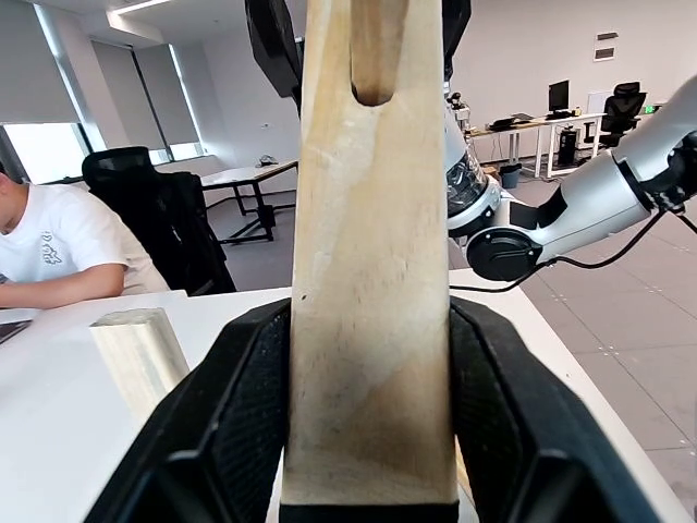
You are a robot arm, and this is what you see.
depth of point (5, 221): 88 centimetres
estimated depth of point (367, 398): 8 centimetres
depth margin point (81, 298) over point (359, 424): 80 centimetres
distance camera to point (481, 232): 36 centimetres
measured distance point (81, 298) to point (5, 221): 30 centimetres
